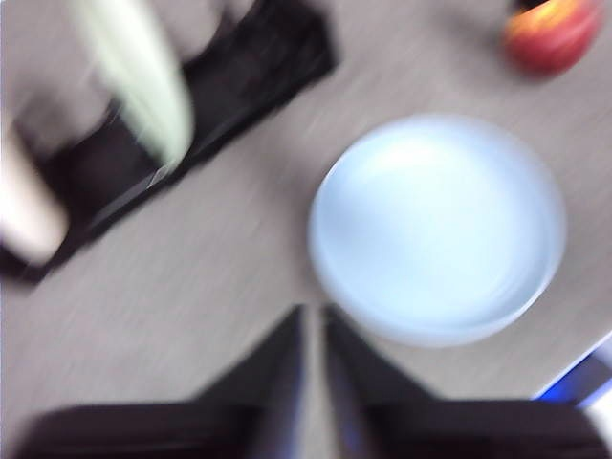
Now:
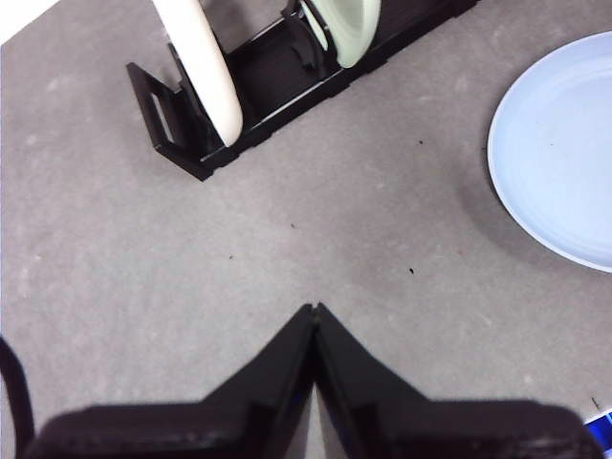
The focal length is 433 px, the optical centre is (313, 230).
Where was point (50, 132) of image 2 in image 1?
out of view
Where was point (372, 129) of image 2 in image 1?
[202, 224]
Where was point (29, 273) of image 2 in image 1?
out of view
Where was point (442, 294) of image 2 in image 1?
hidden
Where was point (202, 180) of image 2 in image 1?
[23, 291]
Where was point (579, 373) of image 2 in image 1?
hidden
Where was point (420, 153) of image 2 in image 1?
[248, 245]
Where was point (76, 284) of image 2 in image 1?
out of view
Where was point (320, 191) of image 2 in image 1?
[153, 291]
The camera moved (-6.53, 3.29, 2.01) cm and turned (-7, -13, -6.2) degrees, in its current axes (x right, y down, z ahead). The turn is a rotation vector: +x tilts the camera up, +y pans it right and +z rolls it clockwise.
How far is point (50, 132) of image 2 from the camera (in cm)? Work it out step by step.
Same point in image 1: out of view, so can't triangulate
Estimated depth ~ 59.5 cm
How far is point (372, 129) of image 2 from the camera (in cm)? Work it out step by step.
Same point in image 1: (202, 224)
Lens distortion: small
Without the rotation = (202, 224) rotated by (7, 13, 6.2) degrees = (306, 165)
Shift in x = 306 - 372 = -66 px
Pixels from centre = 306 - 313 = -7 px
Depth = (focal length * move right - pixels from centre * move ahead) / shift = (433 * (-6.53) - (-7) * 2.01) / (-66) = (-2827.49 - (-14.07)) / (-66) = -2813.42 / (-66) = 42.6 cm
